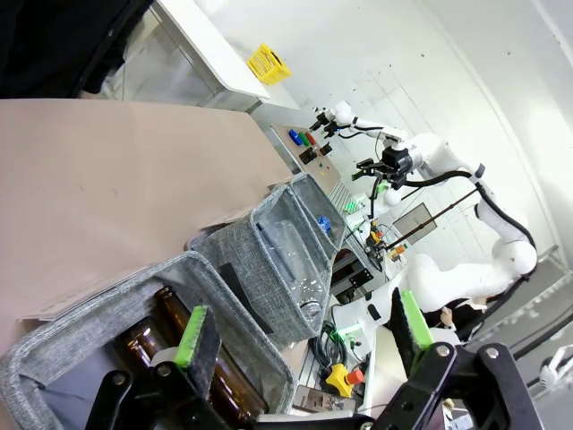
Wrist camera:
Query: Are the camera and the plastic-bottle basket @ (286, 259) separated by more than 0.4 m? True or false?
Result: true
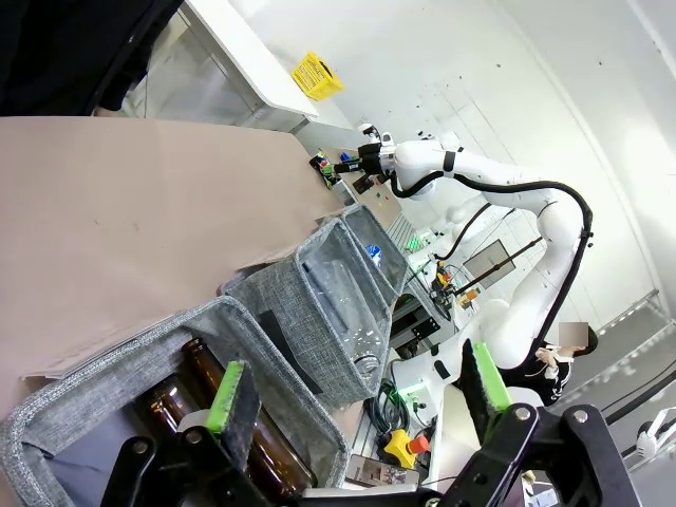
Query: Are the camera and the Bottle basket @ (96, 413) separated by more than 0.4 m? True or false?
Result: false
